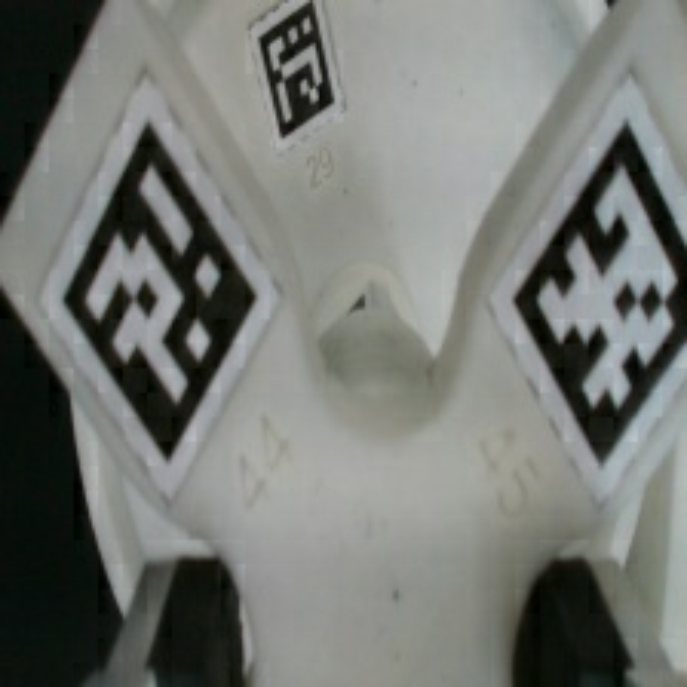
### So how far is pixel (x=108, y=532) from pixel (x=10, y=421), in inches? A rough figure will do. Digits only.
2

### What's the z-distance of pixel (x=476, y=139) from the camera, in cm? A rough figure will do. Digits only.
17

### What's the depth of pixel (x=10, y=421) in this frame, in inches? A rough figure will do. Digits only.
7

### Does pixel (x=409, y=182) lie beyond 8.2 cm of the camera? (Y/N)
Y.

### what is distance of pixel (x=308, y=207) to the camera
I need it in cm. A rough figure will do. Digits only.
17

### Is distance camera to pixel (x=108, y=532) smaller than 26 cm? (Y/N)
Y.

